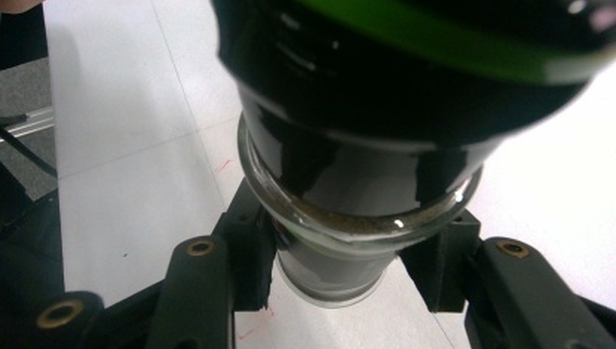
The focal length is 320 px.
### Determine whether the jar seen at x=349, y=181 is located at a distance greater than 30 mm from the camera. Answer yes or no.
Yes.

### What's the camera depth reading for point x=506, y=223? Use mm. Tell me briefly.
Close to 218 mm.

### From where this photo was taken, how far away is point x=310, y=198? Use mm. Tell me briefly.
The depth is 61 mm.

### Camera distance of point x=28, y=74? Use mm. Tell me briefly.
1131 mm, roughly.

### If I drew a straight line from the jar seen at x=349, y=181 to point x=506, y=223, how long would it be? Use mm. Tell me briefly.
About 211 mm, straight-line.

